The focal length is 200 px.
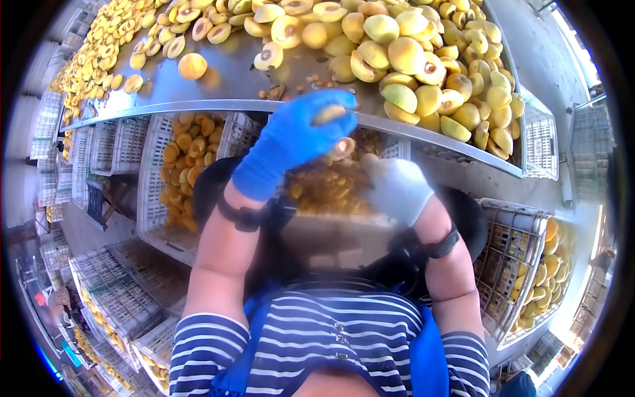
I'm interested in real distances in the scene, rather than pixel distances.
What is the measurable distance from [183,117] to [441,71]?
2.682ft

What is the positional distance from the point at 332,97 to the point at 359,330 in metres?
0.300

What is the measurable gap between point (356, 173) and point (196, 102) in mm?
333

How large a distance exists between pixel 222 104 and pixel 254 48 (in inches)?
7.39

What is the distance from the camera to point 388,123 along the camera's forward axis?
303mm

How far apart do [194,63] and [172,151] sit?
42.8 cm

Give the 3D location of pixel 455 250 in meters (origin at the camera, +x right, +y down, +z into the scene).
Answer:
(0.206, 0.076, 0.228)

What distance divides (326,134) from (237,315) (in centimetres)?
26.4

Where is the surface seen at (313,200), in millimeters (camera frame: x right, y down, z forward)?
(8, 13, 664)

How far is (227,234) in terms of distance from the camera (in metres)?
0.257

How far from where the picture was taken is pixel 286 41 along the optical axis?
0.325m

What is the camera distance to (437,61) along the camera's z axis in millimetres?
249

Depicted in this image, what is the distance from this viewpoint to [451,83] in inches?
11.28

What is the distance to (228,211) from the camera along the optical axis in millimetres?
250

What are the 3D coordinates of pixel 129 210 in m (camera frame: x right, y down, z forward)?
(-1.139, 0.085, 0.882)

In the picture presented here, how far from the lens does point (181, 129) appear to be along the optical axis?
622mm

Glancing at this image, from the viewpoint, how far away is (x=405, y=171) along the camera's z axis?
257mm

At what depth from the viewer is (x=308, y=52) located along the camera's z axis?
1.170ft
